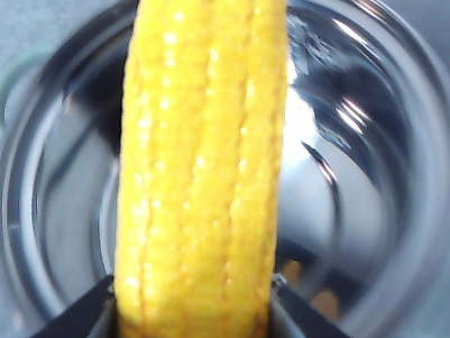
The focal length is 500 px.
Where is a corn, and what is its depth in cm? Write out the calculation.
Location: (200, 181)
Edges: (119, 187), (276, 195)
Span in the image = sqrt((276 - 119)^2 + (195 - 187)^2) = 157 px
Actual span: about 3.4 cm
Depth = focal length * actual span / span in the image = 500 * 3.4 / 157 = 10.8 cm
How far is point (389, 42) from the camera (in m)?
0.244
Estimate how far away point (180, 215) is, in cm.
10.4
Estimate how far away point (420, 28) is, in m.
0.395
